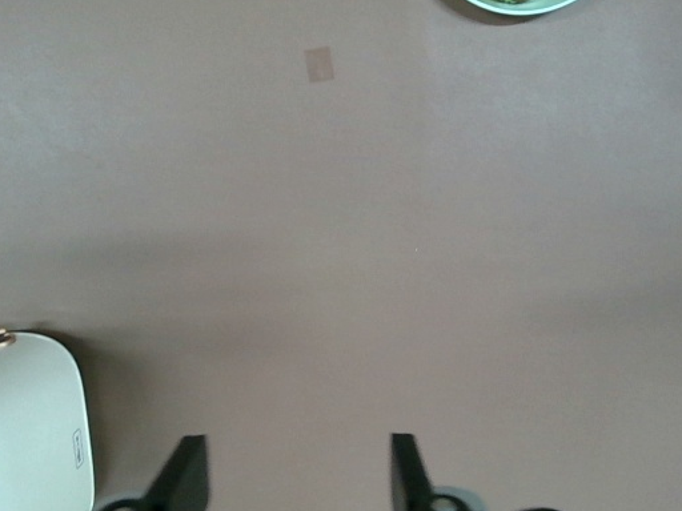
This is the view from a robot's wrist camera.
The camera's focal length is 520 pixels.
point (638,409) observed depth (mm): 557
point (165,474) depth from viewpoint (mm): 131
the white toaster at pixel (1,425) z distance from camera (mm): 415
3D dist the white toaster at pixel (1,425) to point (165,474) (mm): 377
